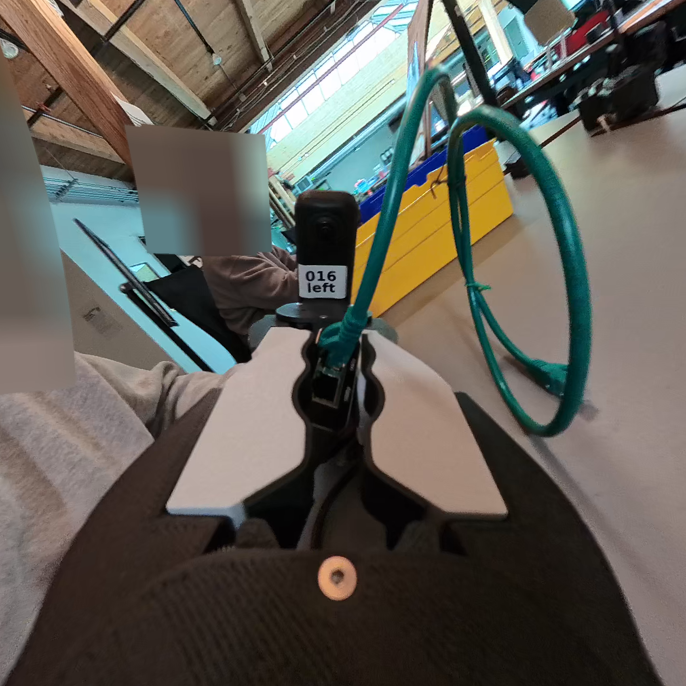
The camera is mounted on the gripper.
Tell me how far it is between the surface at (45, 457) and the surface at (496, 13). 24.4ft
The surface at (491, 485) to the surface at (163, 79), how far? 17.6ft
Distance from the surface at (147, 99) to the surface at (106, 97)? 11.9ft
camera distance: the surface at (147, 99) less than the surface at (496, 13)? Yes
